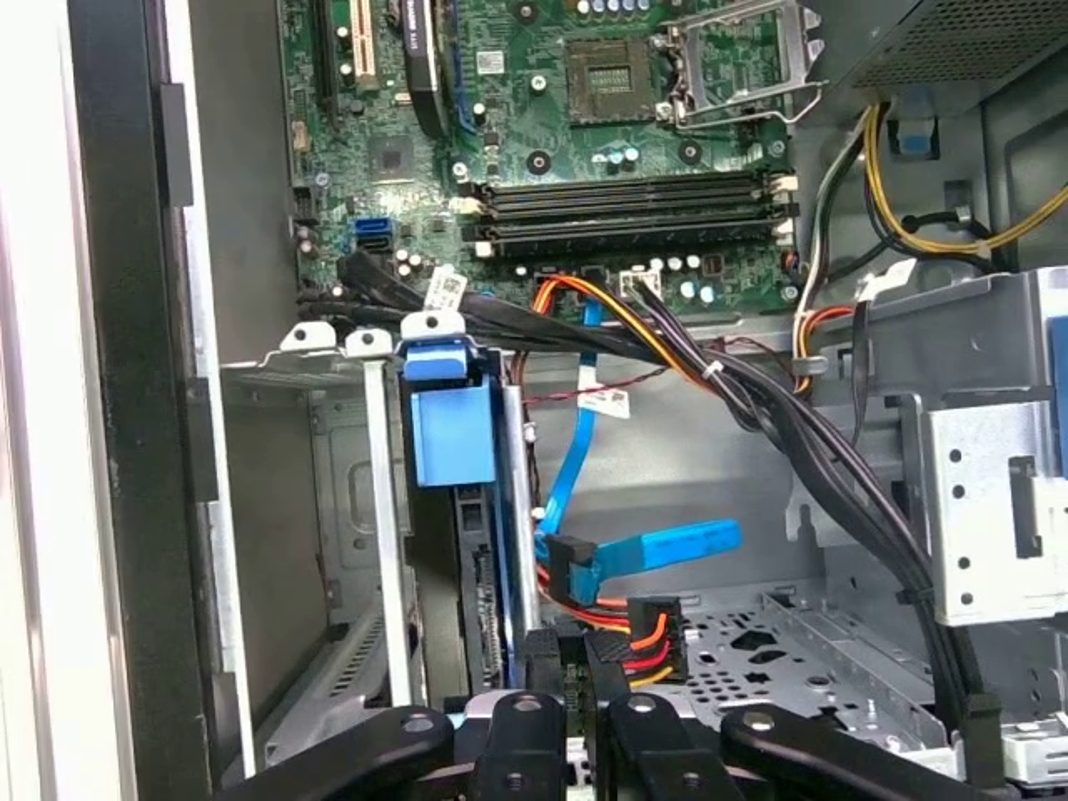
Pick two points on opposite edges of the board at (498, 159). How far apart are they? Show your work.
True size ≈ 24.2 cm
Endpoints: (292, 159), (788, 159)
Apparent size = 788 − 292 = 496 px
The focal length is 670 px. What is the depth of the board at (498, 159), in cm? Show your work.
Distance from the camera = focal length × true size / apparent size = 670 × 24.2 / 496 = 32.7 cm
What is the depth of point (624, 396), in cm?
28.5
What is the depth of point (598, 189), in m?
0.317
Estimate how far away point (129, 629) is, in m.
0.163
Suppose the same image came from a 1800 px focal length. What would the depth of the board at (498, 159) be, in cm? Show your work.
Distance from the camera = focal length × true size / apparent size = 1800 × 24.2 / 496 = 87.8 cm
